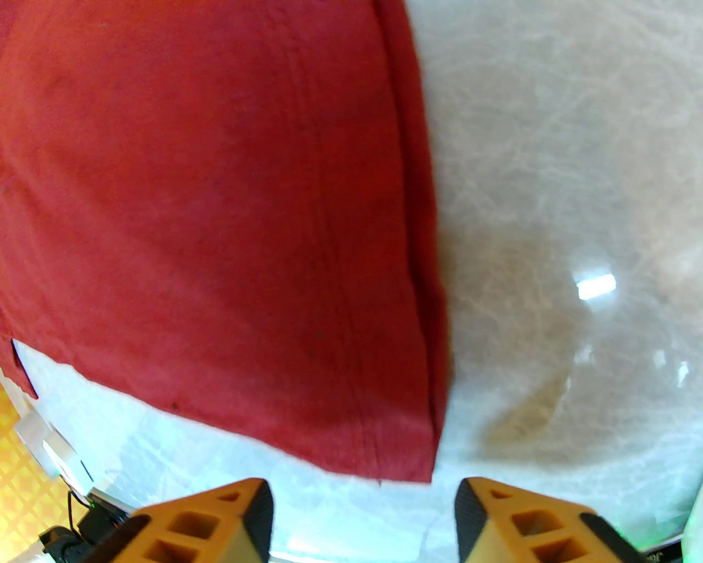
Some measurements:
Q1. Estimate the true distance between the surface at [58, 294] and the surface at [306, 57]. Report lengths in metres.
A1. ~0.156 m

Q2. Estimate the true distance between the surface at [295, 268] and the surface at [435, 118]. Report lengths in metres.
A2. ~0.046 m

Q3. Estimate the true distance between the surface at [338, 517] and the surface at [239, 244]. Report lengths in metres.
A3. ~0.120 m

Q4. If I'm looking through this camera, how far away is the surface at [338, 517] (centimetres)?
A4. ~13.8 cm

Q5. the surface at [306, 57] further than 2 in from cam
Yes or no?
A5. Yes

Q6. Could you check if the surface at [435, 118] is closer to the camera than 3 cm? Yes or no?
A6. No

